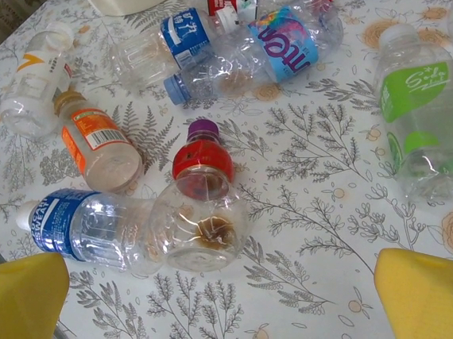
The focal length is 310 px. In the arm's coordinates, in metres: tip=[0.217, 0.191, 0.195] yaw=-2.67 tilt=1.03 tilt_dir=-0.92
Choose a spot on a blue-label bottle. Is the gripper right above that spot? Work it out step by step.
Blue-label bottle: at (79, 228)
Going straight down, the gripper lands at: (288, 311)
Gap right in the picture ~ -0.158 m
Gap up in the picture ~ 0.064 m
Picture right, in the arm's axes = (cos(yaw), sin(yaw)) = (cos(-2.67), sin(-2.67)) = (-0.891, -0.454)
Picture up, in the arm's axes = (-sin(yaw), cos(yaw)) = (0.454, -0.891)
Move = gap right * picture right + gap up * picture up = -0.158 * (-0.891, -0.454) + 0.064 * (0.454, -0.891) = (0.170, 0.015) m
New position = tip + move = (0.217, 0.191) + (0.170, 0.015) = (0.387, 0.206) m
Length of the move = sqrt(0.170**2 + 0.015**2) = 0.171 m
Lined up (within 0.02 m)? 0.171 >= 0.02, so no
